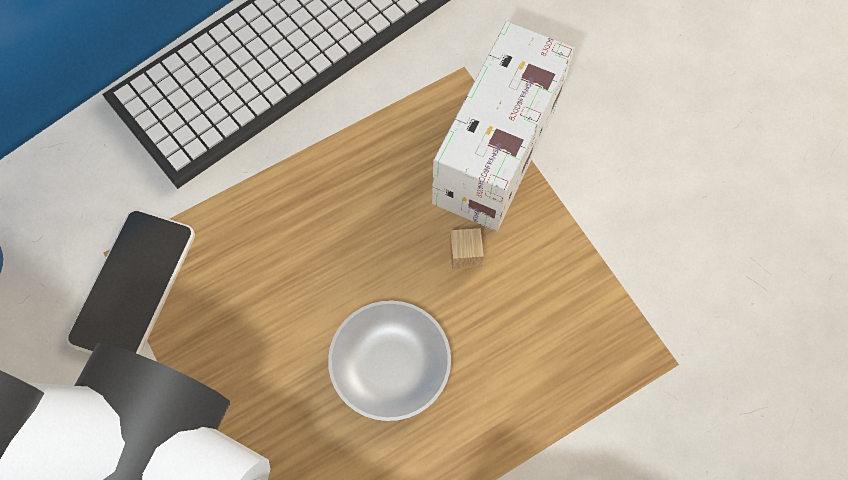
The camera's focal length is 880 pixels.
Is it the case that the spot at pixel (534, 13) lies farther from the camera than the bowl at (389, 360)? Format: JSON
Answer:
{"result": true}
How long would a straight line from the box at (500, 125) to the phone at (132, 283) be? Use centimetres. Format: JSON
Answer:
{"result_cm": 36.5}
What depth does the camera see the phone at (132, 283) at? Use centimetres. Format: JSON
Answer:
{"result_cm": 81.1}
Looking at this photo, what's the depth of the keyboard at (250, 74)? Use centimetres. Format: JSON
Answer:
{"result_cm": 88.5}
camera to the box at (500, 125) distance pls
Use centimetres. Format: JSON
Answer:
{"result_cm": 77.8}
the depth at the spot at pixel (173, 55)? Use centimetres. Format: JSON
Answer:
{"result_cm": 89.3}
